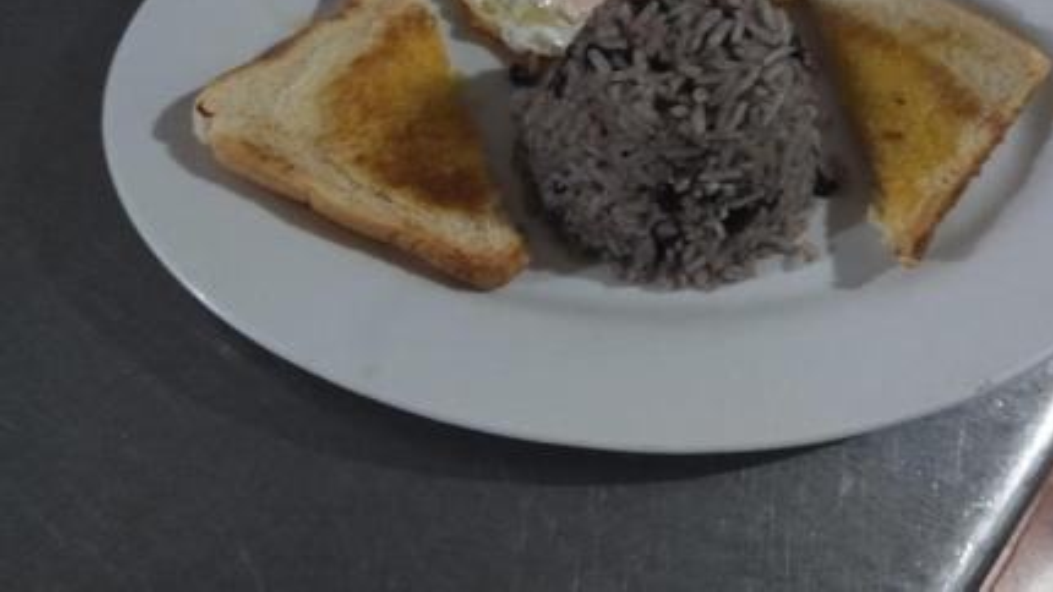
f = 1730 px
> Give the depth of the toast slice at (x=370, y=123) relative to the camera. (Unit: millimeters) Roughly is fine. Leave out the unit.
493
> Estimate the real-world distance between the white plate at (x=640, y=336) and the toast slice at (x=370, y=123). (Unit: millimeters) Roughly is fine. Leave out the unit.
105
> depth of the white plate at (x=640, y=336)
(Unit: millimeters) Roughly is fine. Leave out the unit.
445
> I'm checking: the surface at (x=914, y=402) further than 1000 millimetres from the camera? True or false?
false
